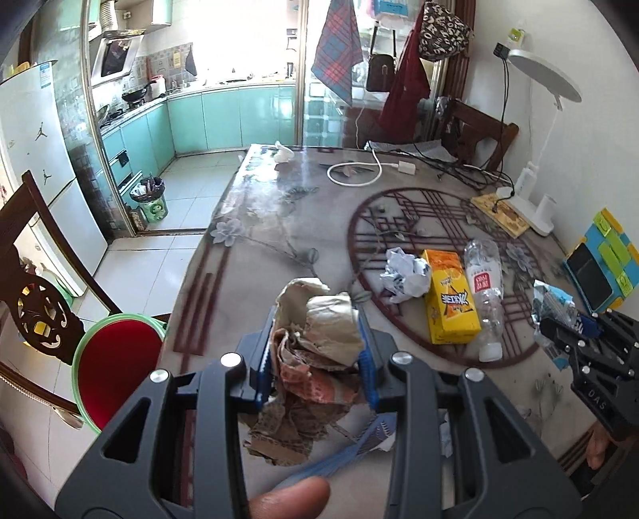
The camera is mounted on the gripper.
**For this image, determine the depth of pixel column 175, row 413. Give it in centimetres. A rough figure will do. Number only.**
5

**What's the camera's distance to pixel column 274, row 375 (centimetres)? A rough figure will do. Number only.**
8

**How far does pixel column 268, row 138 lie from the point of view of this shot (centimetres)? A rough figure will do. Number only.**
244

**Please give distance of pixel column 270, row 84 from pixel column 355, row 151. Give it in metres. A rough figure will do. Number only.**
2.00

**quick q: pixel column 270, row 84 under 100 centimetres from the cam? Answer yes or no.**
no

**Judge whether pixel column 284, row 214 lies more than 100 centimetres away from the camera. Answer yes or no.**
no

